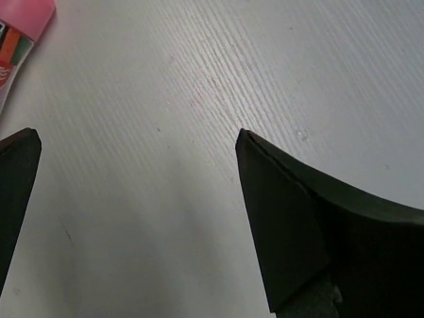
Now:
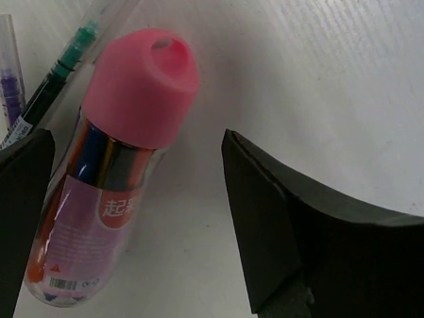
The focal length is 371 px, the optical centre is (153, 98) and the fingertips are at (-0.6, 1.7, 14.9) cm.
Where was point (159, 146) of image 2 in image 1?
[28, 32]
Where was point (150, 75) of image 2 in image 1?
out of view
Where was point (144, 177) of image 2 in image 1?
[18, 60]
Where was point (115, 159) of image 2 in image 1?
out of view
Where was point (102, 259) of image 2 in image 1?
out of view
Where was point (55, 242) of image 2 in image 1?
out of view
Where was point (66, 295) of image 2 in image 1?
out of view
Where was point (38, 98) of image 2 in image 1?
out of view
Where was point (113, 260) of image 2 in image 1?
out of view
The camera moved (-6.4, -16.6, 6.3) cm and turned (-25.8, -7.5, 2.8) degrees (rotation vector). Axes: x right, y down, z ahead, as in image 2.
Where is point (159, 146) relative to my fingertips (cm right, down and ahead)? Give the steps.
Match in image 1: (28, 32)
Lens distortion: small
Corrected for the turn = (28, 32) rotated by (25.8, 7.5, -2.8) degrees = (53, -156)
Parallax in y = -156 - 146 = -302 px
Pixels from centre = -156 - 98 = -254 px
Depth = (focal length × move down - pixels from centre × move ahead) / parallax = (371 × (-16.6) - (-254) × 6.3) / (-302) = (-6158.6 - (-1600.2)) / (-302) = -4558.4 / (-302) = 15.1 cm
Right of the camera = (x - centre x) × depth / focal length = (159 - 153) × 15.1 / 371 = 0.2 cm
Down from the camera = (y - centre y) × depth / focal length = (146 - 98) × 15.1 / 371 = 2.0 cm
Offset = (right, down, depth) - fingertips = (0.2, 2.0, 15.1) - (-0.6, 1.7, 14.9) = (0.8, 0.3, 0.2) cm
Would closing now pinch that exact spot? yes
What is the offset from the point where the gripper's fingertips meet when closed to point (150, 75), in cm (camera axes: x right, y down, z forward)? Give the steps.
Match in image 1: out of view, so can't triangulate
Depth ≈ 13.7 cm
Right of the camera = (x - centre x) × depth / focal length = (150 - 153) × 13.7 / 371 = -0.1 cm
Down from the camera = (y - centre y) × depth / focal length = (75 - 98) × 13.7 / 371 = -0.8 cm
Offset = (right, down, depth) - fingertips = (-0.1, -0.8, 13.7) - (-0.6, 1.7, 14.9) = (0.5, -2.5, -1.2) cm
Would closing now pinch that exact spot? no
